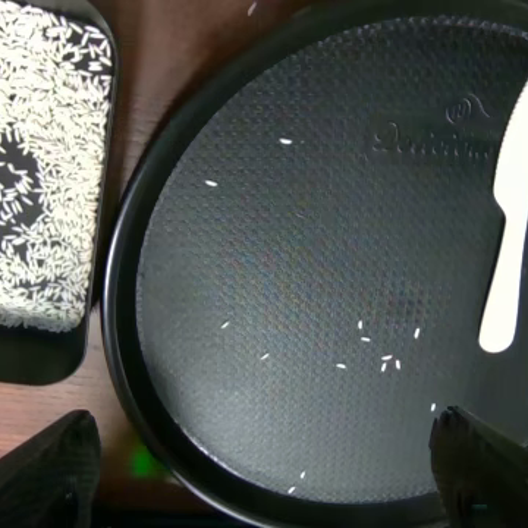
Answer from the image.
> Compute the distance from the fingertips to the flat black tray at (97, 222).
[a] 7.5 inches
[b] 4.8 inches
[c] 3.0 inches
[a]
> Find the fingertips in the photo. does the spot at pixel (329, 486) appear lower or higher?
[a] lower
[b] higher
[a]
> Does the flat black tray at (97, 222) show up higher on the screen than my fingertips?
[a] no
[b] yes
[b]
